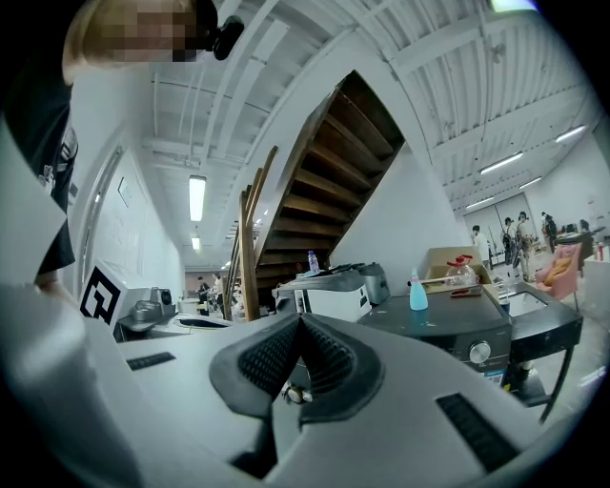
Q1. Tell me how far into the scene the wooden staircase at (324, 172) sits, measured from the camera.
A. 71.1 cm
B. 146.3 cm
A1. B.

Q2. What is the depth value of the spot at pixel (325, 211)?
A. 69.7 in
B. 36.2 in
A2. A.

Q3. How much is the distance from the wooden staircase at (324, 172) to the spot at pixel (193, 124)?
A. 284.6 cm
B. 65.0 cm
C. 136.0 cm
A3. C.

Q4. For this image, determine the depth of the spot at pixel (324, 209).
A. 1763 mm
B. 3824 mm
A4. A.

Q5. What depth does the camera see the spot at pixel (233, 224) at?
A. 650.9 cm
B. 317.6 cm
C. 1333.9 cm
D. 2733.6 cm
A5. B.

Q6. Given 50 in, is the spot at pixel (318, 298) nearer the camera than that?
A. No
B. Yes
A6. B.

